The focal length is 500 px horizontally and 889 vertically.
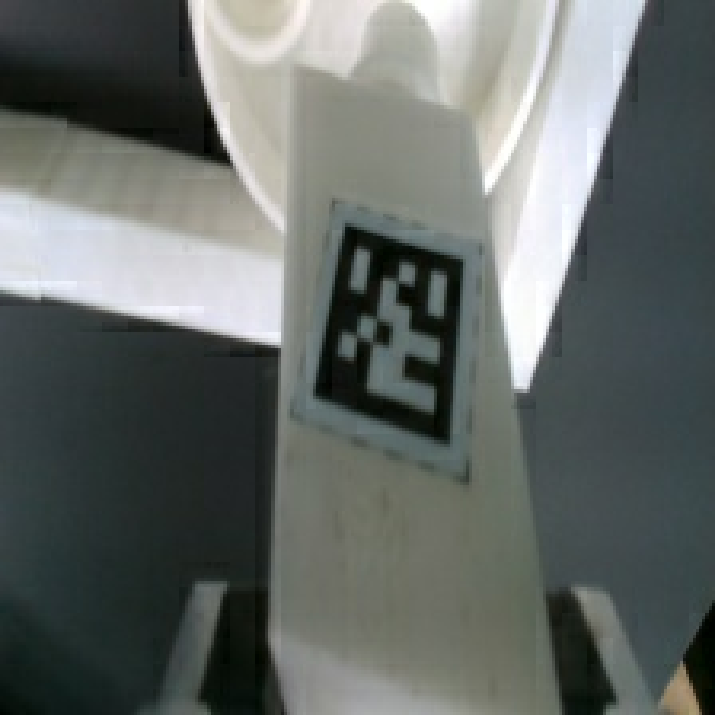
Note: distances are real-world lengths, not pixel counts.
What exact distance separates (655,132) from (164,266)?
0.179 meters

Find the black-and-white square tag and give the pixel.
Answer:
(400, 336)

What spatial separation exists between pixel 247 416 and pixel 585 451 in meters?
0.163

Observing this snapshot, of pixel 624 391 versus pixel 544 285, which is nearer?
pixel 544 285

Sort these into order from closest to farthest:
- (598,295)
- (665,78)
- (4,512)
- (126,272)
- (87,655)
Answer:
(126,272), (665,78), (598,295), (4,512), (87,655)

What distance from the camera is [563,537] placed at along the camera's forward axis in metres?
0.270

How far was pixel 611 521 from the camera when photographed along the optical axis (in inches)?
10.53

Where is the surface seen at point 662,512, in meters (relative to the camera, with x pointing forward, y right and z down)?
(0.267, 0.158, 0.048)

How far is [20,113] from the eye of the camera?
172mm

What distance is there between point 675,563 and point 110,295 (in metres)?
0.294

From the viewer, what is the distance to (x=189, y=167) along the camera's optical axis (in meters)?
0.174

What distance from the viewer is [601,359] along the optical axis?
22.8 cm

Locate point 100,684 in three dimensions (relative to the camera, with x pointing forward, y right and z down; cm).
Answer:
(29.1, -15.1, 10.8)

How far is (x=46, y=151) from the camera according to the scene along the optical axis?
6.52 inches

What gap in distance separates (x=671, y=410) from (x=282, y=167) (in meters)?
0.196

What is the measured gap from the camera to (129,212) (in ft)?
0.521

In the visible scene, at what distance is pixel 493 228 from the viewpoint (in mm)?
183
